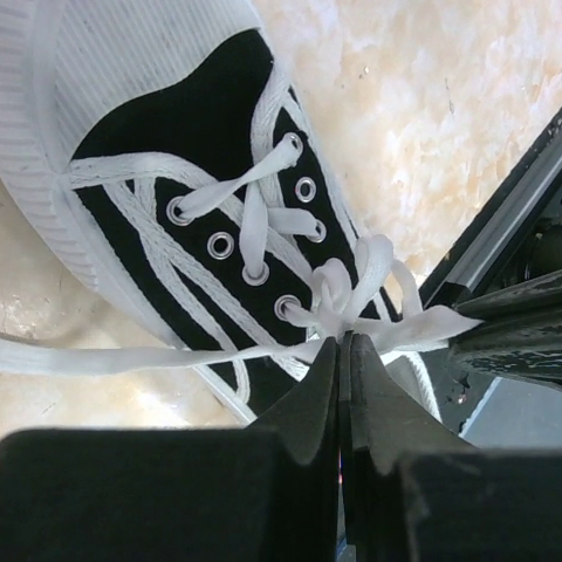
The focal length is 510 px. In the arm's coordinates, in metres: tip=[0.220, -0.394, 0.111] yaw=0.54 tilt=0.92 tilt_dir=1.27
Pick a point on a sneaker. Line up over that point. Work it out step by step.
Sneaker: at (145, 129)
Spot straight below the gripper: (301, 325)
Offset right in the picture ≈ -0.032 m
Offset up in the picture ≈ 0.061 m
Picture right, in the arm's axes = (cos(yaw), sin(yaw)) = (cos(0.54), sin(0.54)) = (0.858, 0.514)
Picture up, in the arm's axes = (-sin(yaw), cos(yaw)) = (-0.514, 0.858)
Move = offset right × picture right + offset up × picture up = -0.032 × (0.858, 0.514) + 0.061 × (-0.514, 0.858) = (-0.059, 0.036) m
Target = tip + move = (0.220, -0.394) + (-0.059, 0.036) = (0.161, -0.358) m
Length of the move = √((-0.059)² + 0.036²) = 0.069 m
Lined up already (within 0.02 m)? 0.069 ≥ 0.02, so no
